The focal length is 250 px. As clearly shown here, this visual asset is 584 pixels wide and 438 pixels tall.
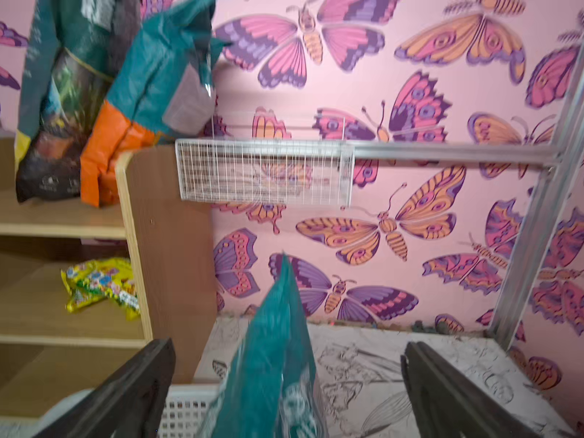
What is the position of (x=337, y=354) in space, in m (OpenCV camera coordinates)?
(0.097, 0.271, 0.531)

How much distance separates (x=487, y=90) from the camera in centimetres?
46.2

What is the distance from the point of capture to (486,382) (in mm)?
485

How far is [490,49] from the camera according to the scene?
443mm

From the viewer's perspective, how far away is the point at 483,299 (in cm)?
59.3

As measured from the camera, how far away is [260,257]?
59.7 centimetres

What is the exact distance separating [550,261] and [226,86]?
2.414 feet

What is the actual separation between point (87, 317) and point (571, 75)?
2.948 feet

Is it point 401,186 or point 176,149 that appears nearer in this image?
point 176,149

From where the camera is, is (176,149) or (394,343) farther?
(394,343)

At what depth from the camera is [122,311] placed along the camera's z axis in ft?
1.240

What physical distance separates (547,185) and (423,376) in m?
0.613

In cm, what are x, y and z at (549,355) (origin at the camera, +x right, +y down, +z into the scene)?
(51.8, 25.7, 50.0)

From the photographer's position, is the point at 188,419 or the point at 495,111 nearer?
the point at 188,419

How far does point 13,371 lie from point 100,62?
0.528 metres

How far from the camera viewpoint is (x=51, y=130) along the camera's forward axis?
0.299 metres

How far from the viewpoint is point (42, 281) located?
1.444 feet

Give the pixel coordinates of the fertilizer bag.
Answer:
[276, 360]
